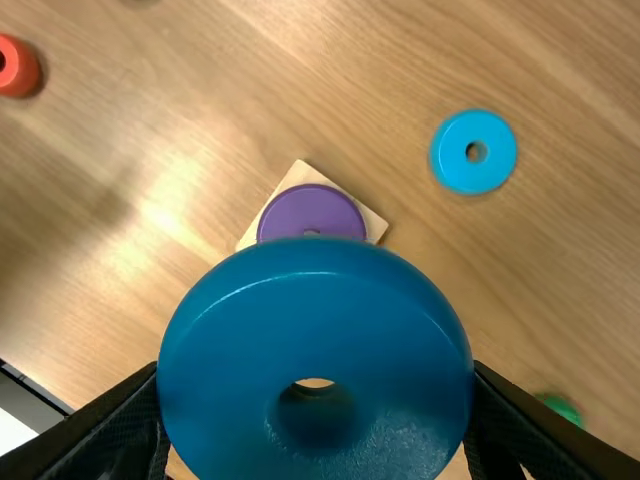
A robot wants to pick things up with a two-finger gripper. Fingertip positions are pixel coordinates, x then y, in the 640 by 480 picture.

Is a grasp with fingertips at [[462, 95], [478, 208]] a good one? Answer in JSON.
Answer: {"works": true}

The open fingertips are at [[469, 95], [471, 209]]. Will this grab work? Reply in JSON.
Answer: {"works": true}

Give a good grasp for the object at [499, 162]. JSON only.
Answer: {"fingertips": [[456, 99], [478, 206]]}

